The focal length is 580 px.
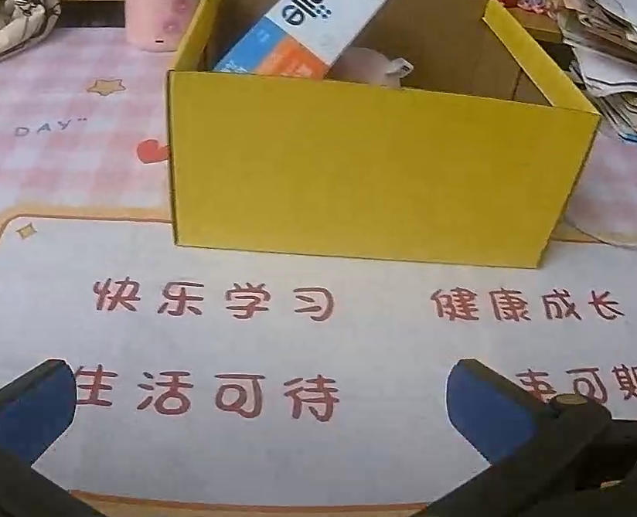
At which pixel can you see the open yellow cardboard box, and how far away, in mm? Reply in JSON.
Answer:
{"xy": [378, 185], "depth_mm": 321}

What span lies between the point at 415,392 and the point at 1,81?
478mm

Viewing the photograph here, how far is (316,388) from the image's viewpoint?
11.31 inches

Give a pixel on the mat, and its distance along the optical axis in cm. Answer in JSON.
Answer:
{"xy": [201, 332], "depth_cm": 30.3}

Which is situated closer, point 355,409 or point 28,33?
point 355,409

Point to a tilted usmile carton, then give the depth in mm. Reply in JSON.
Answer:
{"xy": [308, 19], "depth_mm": 349}

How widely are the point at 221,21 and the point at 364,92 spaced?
0.196 m

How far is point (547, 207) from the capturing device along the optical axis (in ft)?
1.102

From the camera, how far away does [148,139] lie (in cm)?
43.4

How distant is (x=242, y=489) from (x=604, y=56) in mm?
559

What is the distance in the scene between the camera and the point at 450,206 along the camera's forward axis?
0.332 m

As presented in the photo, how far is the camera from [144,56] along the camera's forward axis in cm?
54.6

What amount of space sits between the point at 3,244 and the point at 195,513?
0.706ft

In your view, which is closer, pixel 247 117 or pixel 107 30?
pixel 247 117

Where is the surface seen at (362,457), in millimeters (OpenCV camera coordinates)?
(22, 94, 262)

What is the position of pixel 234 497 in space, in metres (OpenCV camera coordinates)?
(-0.035, 0.106, 0.239)

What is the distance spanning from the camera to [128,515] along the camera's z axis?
8.81 inches

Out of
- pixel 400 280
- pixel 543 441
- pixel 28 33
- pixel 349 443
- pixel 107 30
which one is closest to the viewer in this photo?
pixel 543 441

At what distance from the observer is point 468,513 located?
6.3 cm

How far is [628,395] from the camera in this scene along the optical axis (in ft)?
0.993
